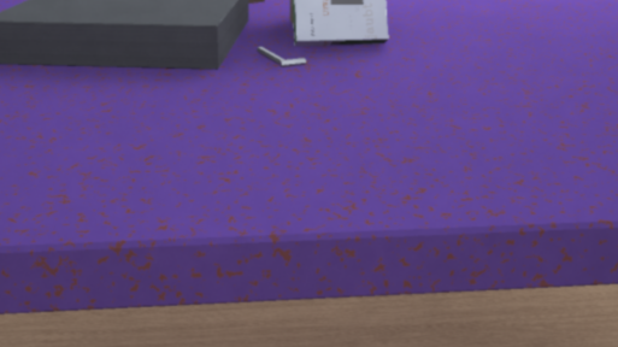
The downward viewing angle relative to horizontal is 23 deg.
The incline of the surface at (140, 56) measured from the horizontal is 90 deg.
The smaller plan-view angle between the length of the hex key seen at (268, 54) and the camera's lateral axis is 64 deg.
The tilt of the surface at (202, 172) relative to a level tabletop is 0 deg.
